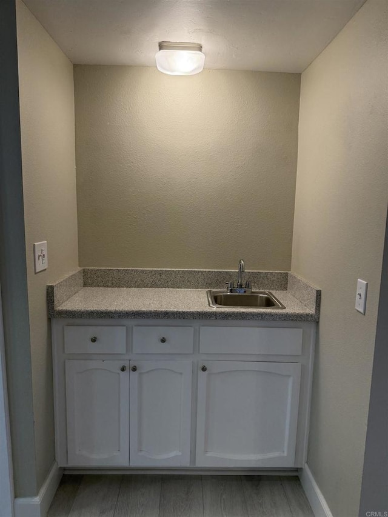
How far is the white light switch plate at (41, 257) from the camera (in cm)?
154.7
